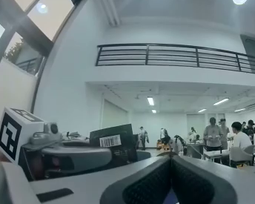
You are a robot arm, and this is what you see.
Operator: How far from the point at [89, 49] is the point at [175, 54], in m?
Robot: 2.79 m
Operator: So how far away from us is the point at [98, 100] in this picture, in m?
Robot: 4.39 m
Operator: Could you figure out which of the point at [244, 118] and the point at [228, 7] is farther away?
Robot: the point at [244, 118]
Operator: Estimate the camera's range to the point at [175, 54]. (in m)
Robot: 3.22 m
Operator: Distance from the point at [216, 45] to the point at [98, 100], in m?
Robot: 5.00 m
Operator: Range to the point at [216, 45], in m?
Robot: 3.03 m
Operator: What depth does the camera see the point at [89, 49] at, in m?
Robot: 3.64 m
